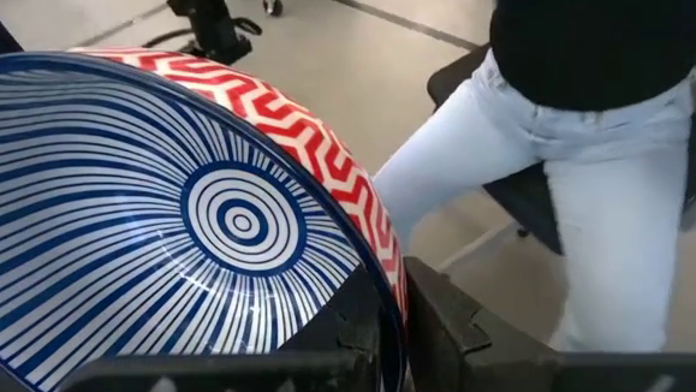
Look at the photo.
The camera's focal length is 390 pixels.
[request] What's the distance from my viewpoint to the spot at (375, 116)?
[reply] Roughly 176.7 centimeters from the viewpoint.
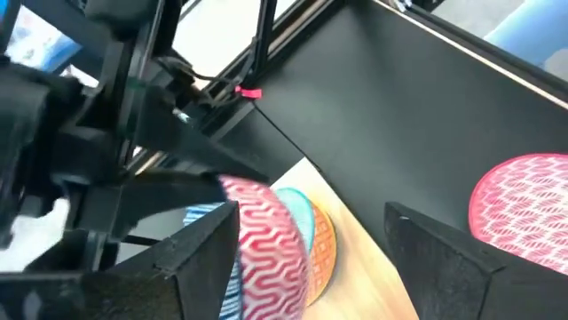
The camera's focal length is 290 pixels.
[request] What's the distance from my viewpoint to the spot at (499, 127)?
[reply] Roughly 32.9 centimeters from the viewpoint.
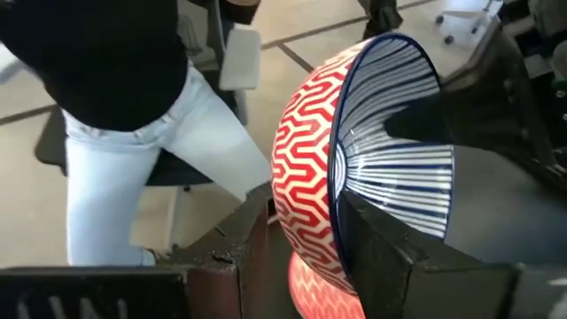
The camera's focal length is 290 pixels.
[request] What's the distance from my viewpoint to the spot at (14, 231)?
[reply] Roughly 125.7 centimeters from the viewpoint.
